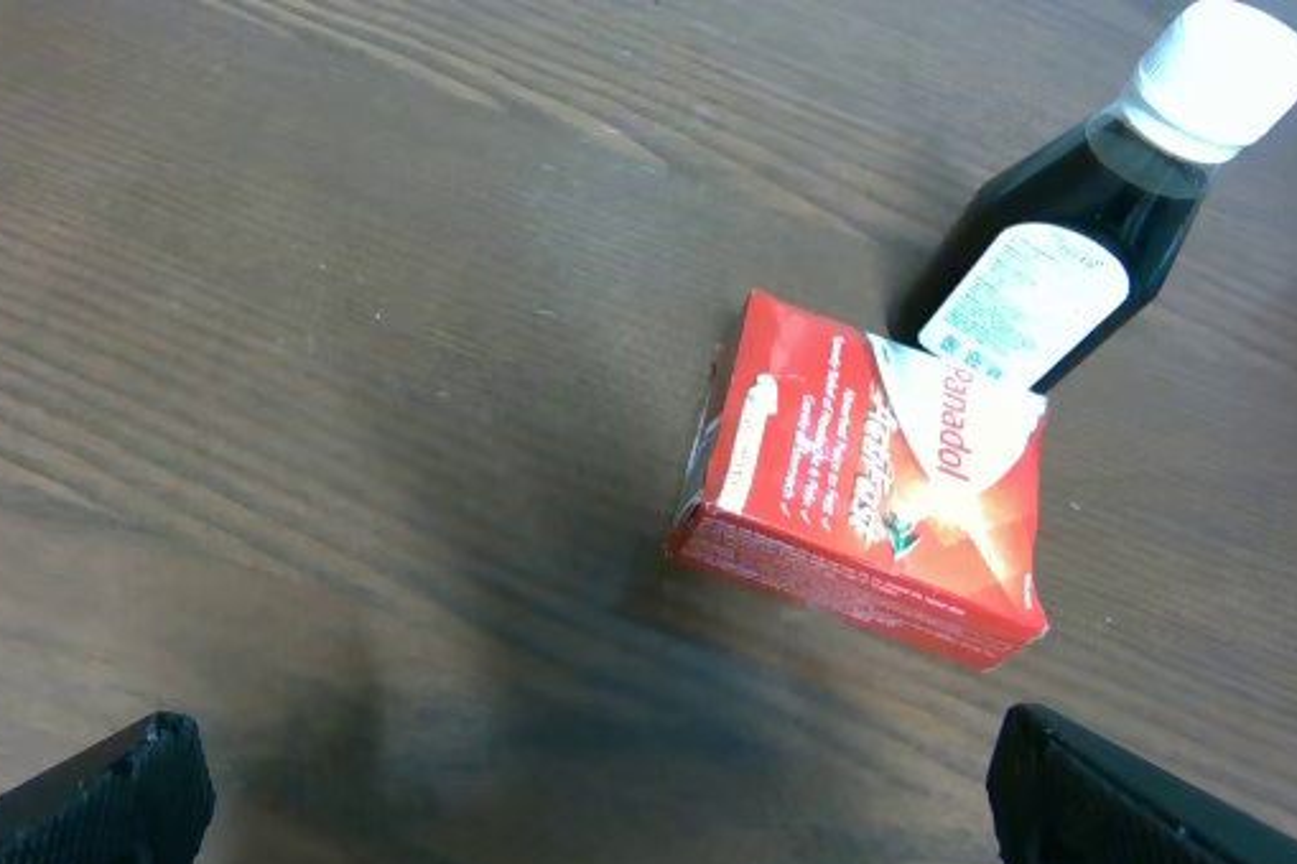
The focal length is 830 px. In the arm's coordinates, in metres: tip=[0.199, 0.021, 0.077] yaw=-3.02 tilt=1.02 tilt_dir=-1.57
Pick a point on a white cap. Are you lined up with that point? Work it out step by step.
White cap: pixel (1226, 67)
Spot straight below the gripper: (488, 847)
Offset right in the image ≈ 0.135 m
Offset up in the image ≈ 0.142 m
Image right, in the arm's axes = (cos(yaw), sin(yaw)) = (cos(-3.02), sin(-3.02)) = (-0.993, -0.121)
Image up, in the arm's axes = (-sin(yaw), cos(yaw)) = (0.121, -0.993)
Move = offset right × image right + offset up × image up = 0.135 × (-0.993, -0.121) + 0.142 × (0.121, -0.993) = (-0.117, -0.157) m
New position = tip + move = (0.199, 0.021) + (-0.117, -0.157) = (0.082, -0.136) m
Length of the move = √((-0.117)² + (-0.157)²) = 0.196 m
Lined up (within 0.02 m)? 0.196 ≥ 0.02, so no
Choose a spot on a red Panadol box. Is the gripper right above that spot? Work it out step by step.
Red Panadol box: pixel (859, 505)
Spot straight below the gripper: (488, 847)
Offset right in the image ≈ 0.078 m
Offset up in the image ≈ 0.072 m
Image right, in the arm's axes = (cos(yaw), sin(yaw)) = (cos(-3.02), sin(-3.02)) = (-0.993, -0.121)
Image up, in the arm's axes = (-sin(yaw), cos(yaw)) = (0.121, -0.993)
Move = offset right × image right + offset up × image up = 0.078 × (-0.993, -0.121) + 0.072 × (0.121, -0.993) = (-0.069, -0.081) m
New position = tip + move = (0.199, 0.021) + (-0.069, -0.081) = (0.130, -0.060) m
Length of the move = √((-0.069)² + (-0.081)²) = 0.106 m
Lined up (within 0.02 m)? 0.106 ≥ 0.02, so no
